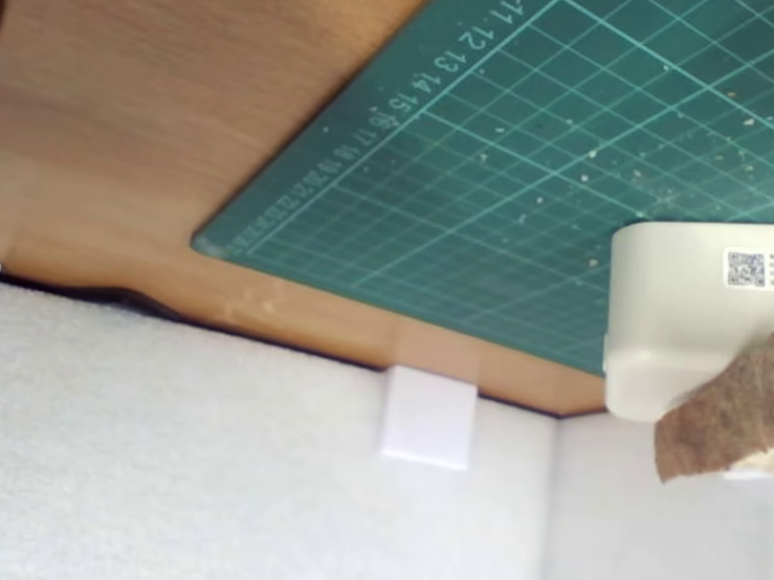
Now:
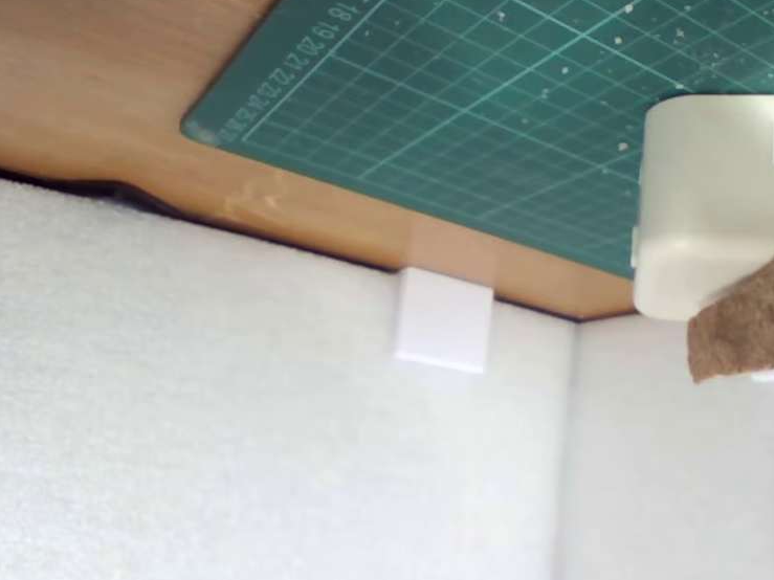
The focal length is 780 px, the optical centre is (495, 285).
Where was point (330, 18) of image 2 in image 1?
[334, 157]
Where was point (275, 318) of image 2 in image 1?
[266, 417]
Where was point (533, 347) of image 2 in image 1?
[515, 443]
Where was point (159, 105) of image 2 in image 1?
[172, 223]
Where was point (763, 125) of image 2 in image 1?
[713, 249]
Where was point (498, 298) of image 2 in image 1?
[481, 395]
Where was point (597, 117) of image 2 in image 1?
[569, 238]
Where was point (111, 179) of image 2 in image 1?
[118, 286]
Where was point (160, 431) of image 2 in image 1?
[151, 530]
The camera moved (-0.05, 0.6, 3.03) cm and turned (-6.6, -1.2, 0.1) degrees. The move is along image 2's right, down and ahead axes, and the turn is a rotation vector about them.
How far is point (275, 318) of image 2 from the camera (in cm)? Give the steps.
Same point in image 1: (266, 417)
Lens distortion: small
Corrected for the turn = (266, 417) rotated by (6.6, 1.2, -0.1) degrees = (287, 326)
Parallax in x = 287 - 275 = 12 px
Pixels from centre = 287 - 495 = -208 px
Depth = (focal length * move right - pixels from centre * move ahead) / parallax = (780 * (-0.05) - (-208) * 3.03) / 12 = (-39 - (-630.24)) / 12 = 591.24 / 12 = 49.3 cm
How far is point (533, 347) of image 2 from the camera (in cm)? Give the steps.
Same point in image 1: (515, 443)
Lens distortion: small
Corrected for the turn = (515, 443) rotated by (6.6, 1.2, -0.1) degrees = (531, 351)
Parallax in y = 351 - 347 = 4 px, too small to triangulate
Depth ~ 61.6 cm
